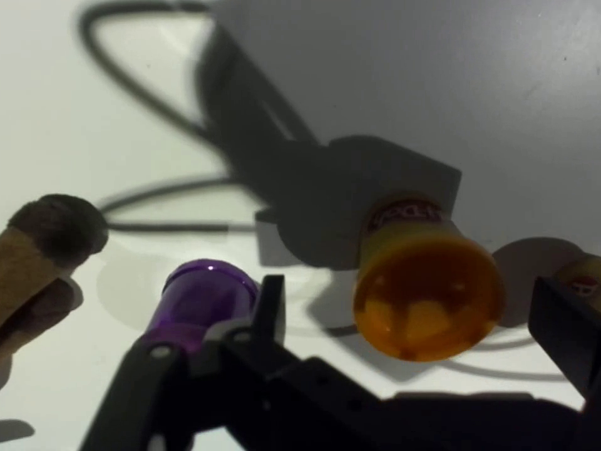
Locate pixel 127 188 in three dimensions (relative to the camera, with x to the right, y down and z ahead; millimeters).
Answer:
(-74, -16, 201)

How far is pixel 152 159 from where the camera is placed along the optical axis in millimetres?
194

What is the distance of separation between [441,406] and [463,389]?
17.9 centimetres

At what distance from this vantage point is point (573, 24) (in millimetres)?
159

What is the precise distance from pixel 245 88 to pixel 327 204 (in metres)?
0.059

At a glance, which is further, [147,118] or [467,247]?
[147,118]

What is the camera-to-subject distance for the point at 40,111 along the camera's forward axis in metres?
0.187

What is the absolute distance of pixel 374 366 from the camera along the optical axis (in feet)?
0.807

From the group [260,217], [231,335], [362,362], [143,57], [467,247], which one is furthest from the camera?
[362,362]

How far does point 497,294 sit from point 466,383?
0.378 feet

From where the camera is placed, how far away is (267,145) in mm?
188

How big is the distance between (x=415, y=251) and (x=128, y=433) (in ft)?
0.330

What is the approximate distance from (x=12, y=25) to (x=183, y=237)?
101mm

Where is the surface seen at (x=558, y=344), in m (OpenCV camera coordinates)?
(0.079, 0.037, 0.138)

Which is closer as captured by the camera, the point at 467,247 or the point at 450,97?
the point at 467,247

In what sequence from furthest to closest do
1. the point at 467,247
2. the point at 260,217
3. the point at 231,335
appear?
the point at 260,217
the point at 467,247
the point at 231,335

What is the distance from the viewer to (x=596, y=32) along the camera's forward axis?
160mm

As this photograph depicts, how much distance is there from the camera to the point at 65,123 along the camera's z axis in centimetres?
18.9

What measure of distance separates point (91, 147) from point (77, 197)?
0.083 ft

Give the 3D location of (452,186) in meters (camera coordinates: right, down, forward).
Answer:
(0.065, -0.016, 0.193)

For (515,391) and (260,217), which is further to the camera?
(515,391)

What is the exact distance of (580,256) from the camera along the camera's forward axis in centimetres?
20.6

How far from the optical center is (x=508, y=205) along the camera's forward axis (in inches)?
7.69
